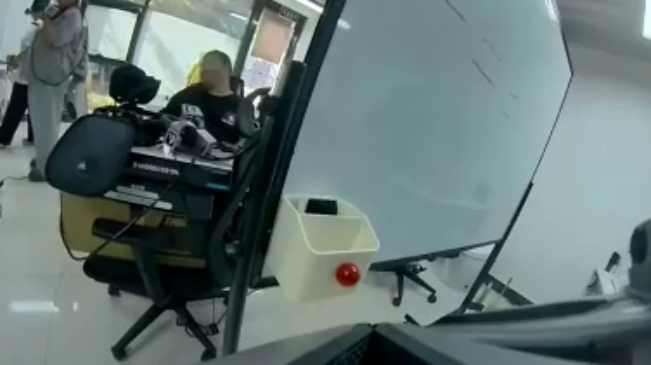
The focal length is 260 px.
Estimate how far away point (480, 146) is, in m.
0.607
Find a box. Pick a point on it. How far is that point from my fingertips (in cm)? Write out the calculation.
Where the fingertips would meet: at (378, 307), depth: about 11.0 cm
Box: at (322, 244), depth: about 35.7 cm
Forward = object depth - fingertip depth = 35.7 - 11.0 = 24.7 cm
Right of the fingertips: about -6.1 cm
Down from the fingertips: about 2.6 cm
Distance = sqrt(forward^2 + right^2 + down^2) = sqrt(24.7^2 + (-6.1)^2 + 2.6^2) = 25.6 cm
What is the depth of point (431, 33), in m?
0.373
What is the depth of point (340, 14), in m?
0.281
